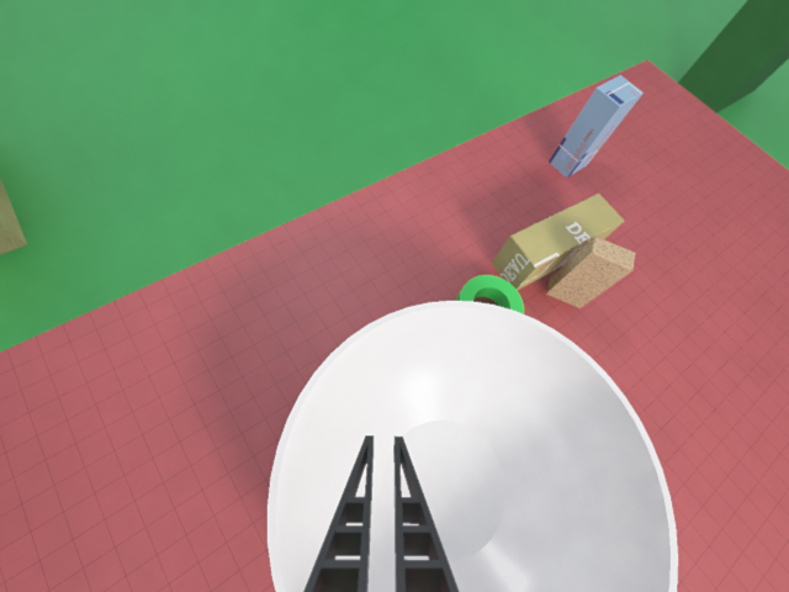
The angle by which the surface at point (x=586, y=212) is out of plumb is 90°.
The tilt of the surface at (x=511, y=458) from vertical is 63°.
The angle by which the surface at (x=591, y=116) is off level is 90°.
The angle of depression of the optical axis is 64°.
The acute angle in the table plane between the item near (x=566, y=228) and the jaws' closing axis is 31°.
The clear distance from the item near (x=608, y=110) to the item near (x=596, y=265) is 13.5 centimetres.
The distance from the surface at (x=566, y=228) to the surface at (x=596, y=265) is 4.8 centimetres.
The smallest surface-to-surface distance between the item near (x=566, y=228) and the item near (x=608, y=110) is 6.0 centimetres.
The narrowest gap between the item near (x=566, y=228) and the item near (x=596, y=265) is 0.5 centimetres.
